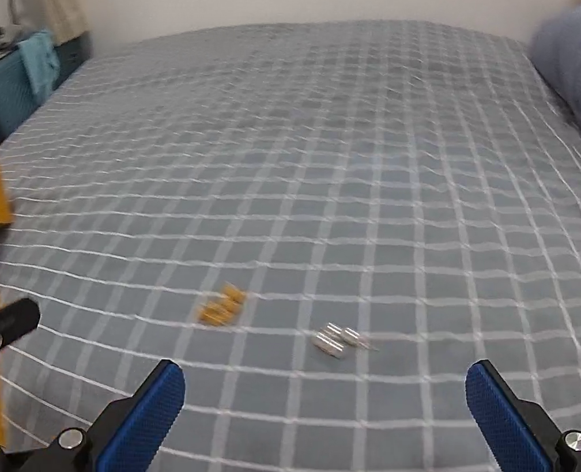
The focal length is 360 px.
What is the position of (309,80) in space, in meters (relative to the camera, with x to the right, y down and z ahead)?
(0.034, -0.326, 0.696)

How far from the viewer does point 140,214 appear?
429 millimetres

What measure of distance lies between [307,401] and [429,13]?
3.439ft

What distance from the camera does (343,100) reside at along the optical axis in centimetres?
62.0

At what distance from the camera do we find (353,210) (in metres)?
0.394

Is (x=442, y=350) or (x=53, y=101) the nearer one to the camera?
(x=442, y=350)

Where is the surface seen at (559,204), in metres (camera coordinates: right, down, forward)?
(0.352, -0.051, 0.370)

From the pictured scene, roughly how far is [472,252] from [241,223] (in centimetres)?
24.8

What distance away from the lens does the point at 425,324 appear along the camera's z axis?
27.1 centimetres

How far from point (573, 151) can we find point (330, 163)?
0.440 meters

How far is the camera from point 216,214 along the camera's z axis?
1.347 feet

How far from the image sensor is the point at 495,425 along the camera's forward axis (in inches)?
3.04

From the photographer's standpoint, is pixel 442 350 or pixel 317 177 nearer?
pixel 442 350

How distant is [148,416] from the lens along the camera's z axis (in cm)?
8.2

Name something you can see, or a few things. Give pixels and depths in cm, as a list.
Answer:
- silver studs (336, 335): 26.7 cm
- wide bed (349, 169): 45.8 cm

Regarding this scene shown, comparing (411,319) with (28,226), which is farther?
(28,226)

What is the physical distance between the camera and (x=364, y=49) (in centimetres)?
76.4

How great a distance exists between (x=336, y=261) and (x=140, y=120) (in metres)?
0.567
